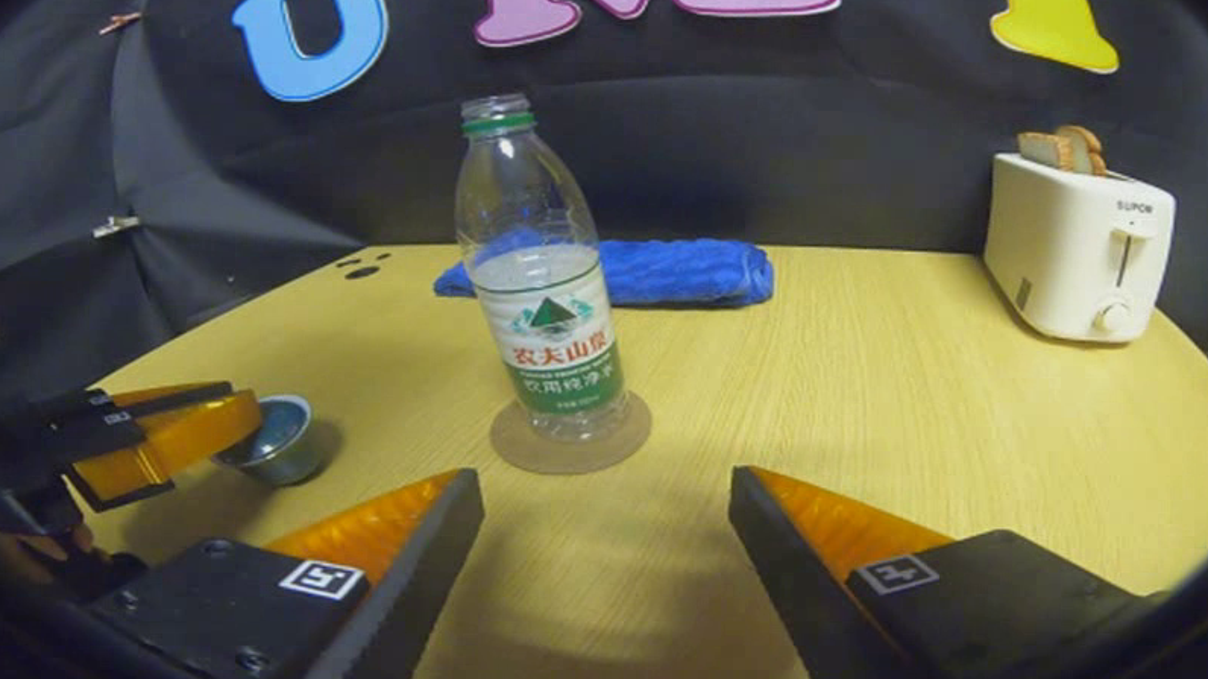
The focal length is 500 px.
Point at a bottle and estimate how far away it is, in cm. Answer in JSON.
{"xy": [528, 237], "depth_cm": 20.0}
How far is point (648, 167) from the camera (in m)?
0.528
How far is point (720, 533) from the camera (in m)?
0.200
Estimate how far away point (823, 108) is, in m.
0.424
